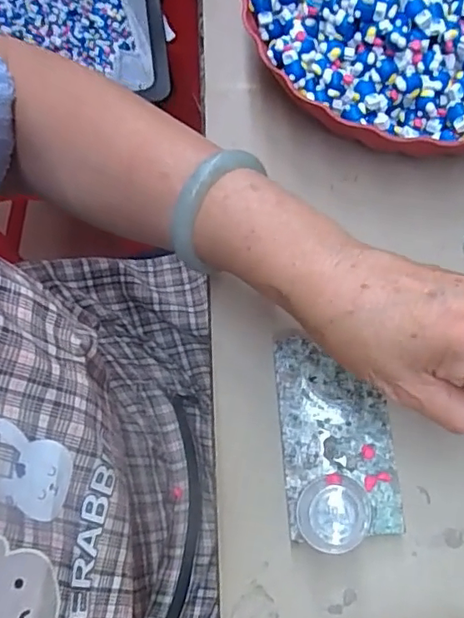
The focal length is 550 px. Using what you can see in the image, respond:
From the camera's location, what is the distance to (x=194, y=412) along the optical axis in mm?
441

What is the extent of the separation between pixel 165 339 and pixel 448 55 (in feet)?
0.982

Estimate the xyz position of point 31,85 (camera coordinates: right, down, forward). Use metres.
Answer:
(-0.101, -0.114, 0.309)

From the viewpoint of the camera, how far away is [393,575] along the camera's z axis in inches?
11.02

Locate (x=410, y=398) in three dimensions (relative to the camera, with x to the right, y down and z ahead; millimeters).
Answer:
(81, 41, 234)

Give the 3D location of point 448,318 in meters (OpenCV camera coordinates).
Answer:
(0.088, 0.005, 0.211)

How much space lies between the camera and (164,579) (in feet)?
1.152

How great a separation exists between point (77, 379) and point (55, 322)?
2.9cm

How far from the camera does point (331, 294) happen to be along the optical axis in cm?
23.6

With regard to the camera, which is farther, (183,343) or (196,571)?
(183,343)

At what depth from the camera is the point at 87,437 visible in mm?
240

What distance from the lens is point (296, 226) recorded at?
0.836 ft

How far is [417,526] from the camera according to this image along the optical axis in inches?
11.27

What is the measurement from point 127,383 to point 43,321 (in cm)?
15.2

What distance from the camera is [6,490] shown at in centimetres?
20.6

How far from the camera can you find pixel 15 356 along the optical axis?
230mm

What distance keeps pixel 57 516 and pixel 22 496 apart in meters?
0.018

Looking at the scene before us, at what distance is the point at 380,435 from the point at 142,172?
0.186 metres
